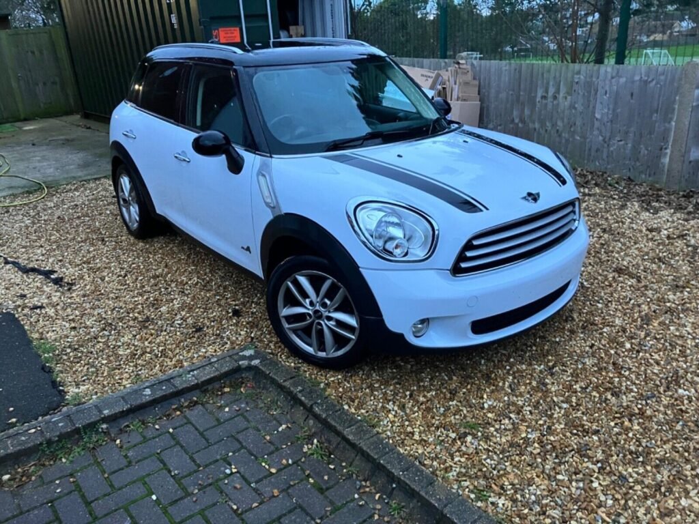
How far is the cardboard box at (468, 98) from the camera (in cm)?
825.0
